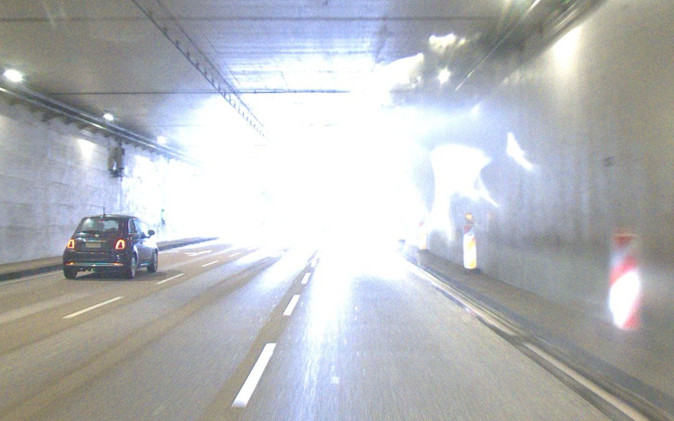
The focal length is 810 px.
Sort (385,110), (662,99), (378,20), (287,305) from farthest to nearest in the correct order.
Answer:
(385,110)
(378,20)
(287,305)
(662,99)

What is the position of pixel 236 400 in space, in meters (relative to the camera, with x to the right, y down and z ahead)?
(-0.82, 1.49, 6.64)

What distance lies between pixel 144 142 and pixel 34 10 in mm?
23141

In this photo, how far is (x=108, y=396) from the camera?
6920 mm

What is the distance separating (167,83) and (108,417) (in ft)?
59.0

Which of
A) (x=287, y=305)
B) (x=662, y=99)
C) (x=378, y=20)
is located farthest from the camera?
(x=378, y=20)

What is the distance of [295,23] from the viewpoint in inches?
640

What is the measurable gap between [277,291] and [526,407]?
999 cm

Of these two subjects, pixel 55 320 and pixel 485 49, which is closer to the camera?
pixel 55 320

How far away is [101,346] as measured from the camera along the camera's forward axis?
9.51m

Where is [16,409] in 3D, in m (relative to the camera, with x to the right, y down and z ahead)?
(-2.54, 1.50, 6.49)

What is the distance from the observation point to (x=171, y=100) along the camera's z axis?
2642 centimetres

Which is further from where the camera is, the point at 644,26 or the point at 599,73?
the point at 599,73

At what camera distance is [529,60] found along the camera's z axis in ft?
49.1

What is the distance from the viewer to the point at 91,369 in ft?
26.6

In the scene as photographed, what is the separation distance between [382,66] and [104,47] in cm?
709

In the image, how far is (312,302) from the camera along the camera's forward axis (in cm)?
1392

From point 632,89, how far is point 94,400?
703 centimetres

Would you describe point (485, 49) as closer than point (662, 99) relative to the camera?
No

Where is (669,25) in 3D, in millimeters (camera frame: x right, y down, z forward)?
(3616, -1921, 8703)

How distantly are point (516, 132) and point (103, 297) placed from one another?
339 inches

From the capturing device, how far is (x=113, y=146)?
32626 millimetres

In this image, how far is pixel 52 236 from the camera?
25267mm
